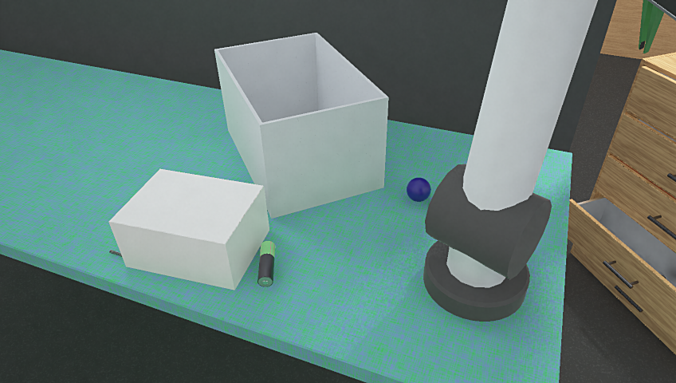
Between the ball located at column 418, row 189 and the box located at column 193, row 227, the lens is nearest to the box.
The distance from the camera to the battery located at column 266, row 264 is 68.8 centimeters.
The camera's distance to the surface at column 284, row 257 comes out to 72.8 centimeters.
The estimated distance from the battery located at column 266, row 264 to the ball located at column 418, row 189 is 27.3 centimeters.
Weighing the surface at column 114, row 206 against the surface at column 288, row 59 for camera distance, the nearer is the surface at column 114, row 206.
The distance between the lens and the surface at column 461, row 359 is 59.0 centimeters.
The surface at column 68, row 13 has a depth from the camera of 141.1 centimeters.
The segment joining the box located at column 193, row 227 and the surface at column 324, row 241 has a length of 19.8 centimeters.
